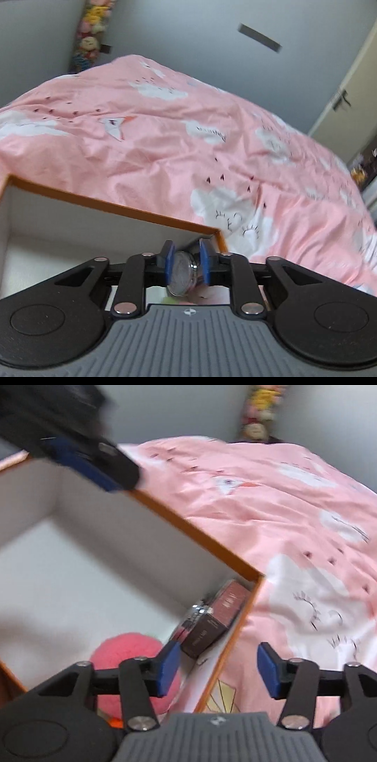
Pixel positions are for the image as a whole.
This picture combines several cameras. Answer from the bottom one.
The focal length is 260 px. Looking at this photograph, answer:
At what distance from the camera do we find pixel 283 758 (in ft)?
0.134

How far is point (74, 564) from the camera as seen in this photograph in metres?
0.315

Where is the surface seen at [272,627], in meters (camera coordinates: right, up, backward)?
(0.103, -0.067, -0.305)

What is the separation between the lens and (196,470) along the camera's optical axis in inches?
25.20

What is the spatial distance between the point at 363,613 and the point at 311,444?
6.522 ft

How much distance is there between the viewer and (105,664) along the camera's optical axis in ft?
0.652

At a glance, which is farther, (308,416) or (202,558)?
(308,416)

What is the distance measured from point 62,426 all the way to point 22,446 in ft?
0.198

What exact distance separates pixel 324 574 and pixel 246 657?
0.643 feet

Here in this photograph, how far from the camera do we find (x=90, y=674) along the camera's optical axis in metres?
0.083

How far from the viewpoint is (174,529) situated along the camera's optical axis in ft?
0.911

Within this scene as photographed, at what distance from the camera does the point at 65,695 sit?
3.01 inches

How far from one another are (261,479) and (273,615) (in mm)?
458

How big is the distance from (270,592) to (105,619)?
0.693ft

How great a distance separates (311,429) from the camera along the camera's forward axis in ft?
5.694

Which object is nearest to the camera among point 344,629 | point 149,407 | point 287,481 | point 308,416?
point 344,629

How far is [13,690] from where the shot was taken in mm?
203

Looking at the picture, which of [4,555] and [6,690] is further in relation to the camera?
[4,555]

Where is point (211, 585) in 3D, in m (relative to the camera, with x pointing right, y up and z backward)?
(0.026, -0.013, -0.294)

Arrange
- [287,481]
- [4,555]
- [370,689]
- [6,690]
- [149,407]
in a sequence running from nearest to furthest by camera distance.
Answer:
[370,689] → [6,690] → [4,555] → [287,481] → [149,407]

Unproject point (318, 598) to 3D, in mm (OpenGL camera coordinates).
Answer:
(193, -36, -355)

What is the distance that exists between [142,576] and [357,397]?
2.127 meters
